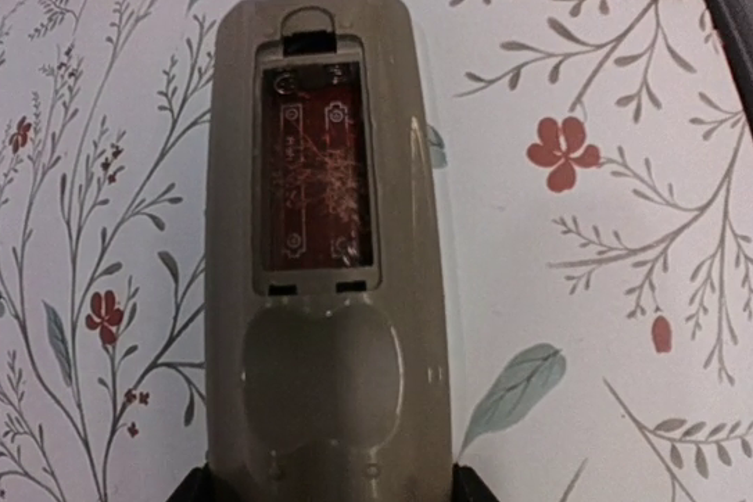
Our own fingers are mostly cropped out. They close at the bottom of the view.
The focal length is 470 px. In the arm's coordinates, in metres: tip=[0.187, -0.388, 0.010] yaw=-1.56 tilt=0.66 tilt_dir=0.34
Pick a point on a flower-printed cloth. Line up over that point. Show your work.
Flower-printed cloth: at (606, 222)
Where the gripper would land: (332, 491)
Gap right in the picture ~ 0.063 m
Gap up in the picture ~ 0.058 m
Picture right, in the arm's axes = (cos(yaw), sin(yaw)) = (cos(-1.56), sin(-1.56)) = (0.011, -1.000)
Picture up, in the arm's axes = (-sin(yaw), cos(yaw)) = (1.000, 0.011)
Move = gap right * picture right + gap up * picture up = 0.063 * (0.011, -1.000) + 0.058 * (1.000, 0.011) = (0.059, -0.062) m
Target = tip + move = (0.187, -0.388) + (0.059, -0.062) = (0.246, -0.450) m
Length of the move = sqrt(0.059**2 + (-0.062)**2) = 0.086 m
Lined up already (within 0.02 m)? 0.086 >= 0.02, so no
